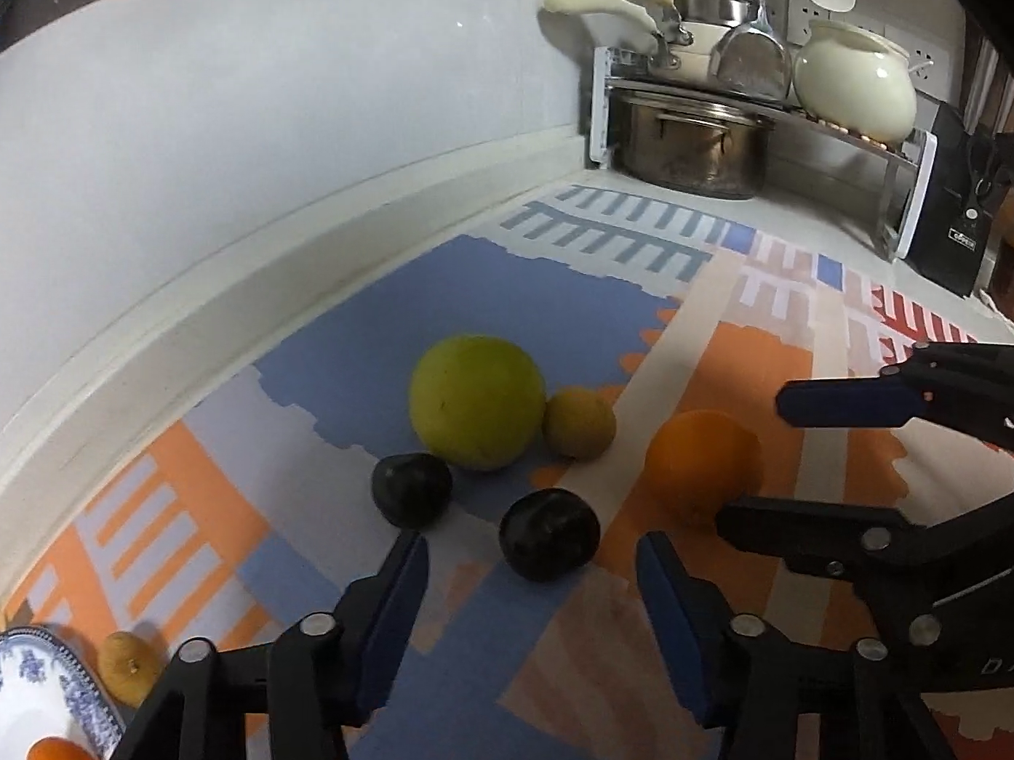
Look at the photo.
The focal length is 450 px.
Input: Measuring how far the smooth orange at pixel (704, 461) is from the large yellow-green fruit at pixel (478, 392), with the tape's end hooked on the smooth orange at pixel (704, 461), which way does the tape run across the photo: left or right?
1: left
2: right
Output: 1
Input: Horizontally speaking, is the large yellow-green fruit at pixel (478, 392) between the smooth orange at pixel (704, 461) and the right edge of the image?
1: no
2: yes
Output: 1
